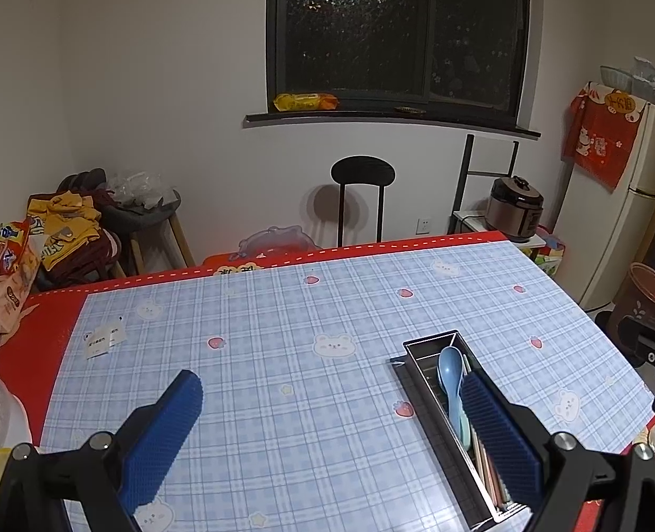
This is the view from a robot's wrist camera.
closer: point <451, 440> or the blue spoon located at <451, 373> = point <451, 440>
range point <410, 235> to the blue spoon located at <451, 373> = 1335 millimeters
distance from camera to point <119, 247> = 841 millimeters
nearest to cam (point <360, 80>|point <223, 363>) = point <223, 363>
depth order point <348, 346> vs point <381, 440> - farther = point <348, 346>
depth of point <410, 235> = 1691 millimeters
